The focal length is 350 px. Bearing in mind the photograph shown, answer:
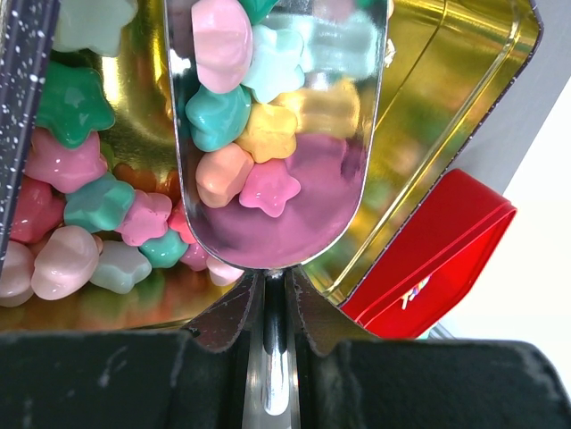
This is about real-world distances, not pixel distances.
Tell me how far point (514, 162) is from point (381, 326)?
0.249 m

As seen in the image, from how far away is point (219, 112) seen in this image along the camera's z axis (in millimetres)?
111

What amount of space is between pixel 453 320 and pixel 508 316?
136 mm

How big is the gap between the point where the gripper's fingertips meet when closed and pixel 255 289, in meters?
0.045

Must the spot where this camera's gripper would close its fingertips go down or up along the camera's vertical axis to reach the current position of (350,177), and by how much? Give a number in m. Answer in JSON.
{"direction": "up", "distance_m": 0.034}

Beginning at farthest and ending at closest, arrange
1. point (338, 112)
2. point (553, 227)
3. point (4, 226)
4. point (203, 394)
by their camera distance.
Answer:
point (553, 227) > point (338, 112) > point (4, 226) > point (203, 394)

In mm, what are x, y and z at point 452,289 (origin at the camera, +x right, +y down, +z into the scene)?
(206, 88, 427)

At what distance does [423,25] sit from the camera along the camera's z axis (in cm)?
17.3

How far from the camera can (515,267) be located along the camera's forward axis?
500 mm

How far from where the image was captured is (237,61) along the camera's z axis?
4.05 inches

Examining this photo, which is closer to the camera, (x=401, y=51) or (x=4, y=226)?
(x=4, y=226)

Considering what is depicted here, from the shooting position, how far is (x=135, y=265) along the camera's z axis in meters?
0.139

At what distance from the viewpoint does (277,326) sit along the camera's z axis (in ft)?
0.380

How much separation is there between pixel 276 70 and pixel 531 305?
0.563 m

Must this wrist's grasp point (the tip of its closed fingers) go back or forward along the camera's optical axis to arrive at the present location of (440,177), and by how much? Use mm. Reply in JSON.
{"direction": "forward", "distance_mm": 25}

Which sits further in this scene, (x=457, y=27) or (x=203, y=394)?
(x=457, y=27)

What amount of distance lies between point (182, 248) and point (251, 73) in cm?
8.3

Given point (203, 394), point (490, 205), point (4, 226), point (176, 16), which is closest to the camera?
point (203, 394)

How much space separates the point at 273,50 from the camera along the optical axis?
0.352 ft

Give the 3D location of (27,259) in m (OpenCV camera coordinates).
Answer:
(-0.080, 0.013, 0.107)

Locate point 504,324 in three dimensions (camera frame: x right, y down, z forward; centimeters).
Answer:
(36.1, 17.7, 57.0)

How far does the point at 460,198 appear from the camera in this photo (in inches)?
11.61

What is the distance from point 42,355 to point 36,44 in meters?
0.051

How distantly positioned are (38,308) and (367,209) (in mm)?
157

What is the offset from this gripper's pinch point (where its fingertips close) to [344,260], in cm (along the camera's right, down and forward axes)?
(3.9, 0.5, 6.0)

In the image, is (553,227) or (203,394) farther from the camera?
(553,227)

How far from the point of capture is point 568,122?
36.2cm
